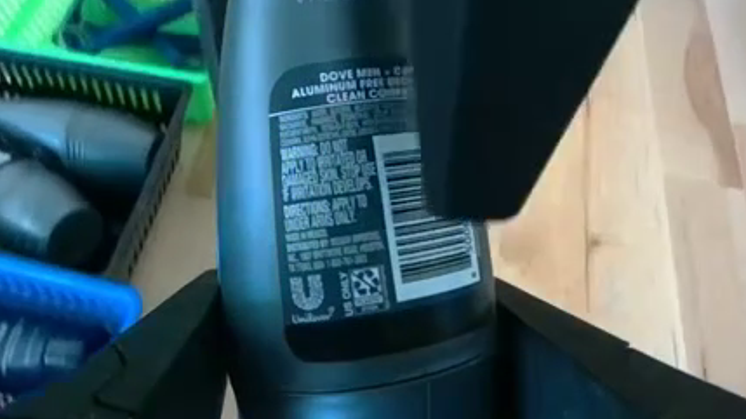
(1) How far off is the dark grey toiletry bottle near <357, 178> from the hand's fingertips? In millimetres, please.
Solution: 38
